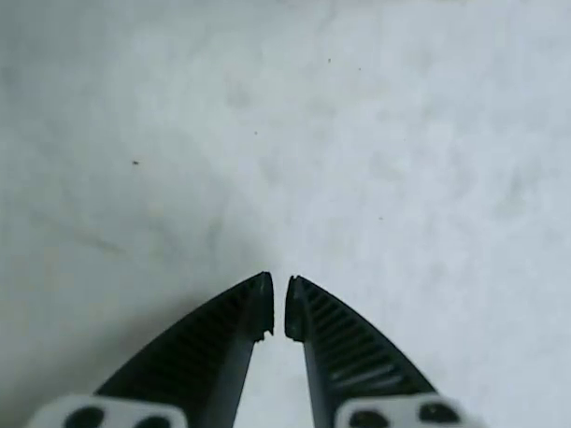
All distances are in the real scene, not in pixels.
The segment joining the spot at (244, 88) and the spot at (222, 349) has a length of 9.9 cm.
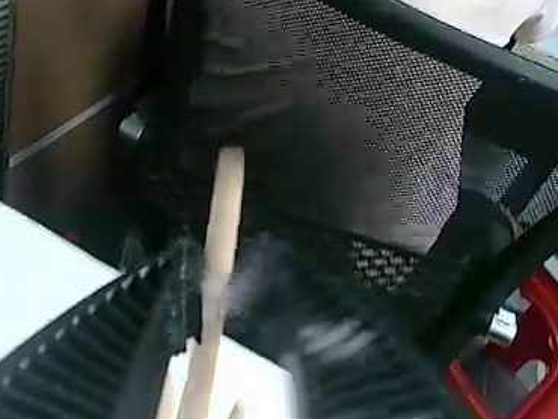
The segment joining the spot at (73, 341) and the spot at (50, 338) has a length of 0.3 cm.
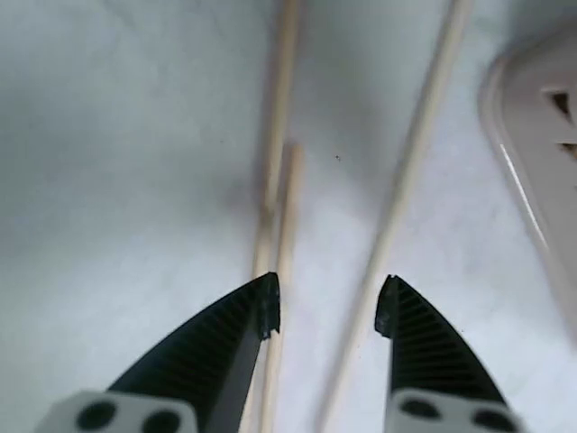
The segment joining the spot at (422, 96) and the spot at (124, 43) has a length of 11.1 cm.
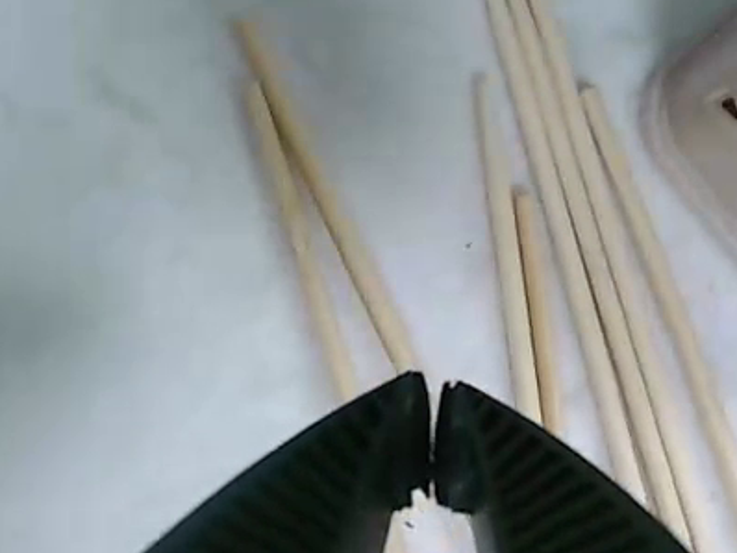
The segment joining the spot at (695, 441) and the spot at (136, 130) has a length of 16.1 cm.
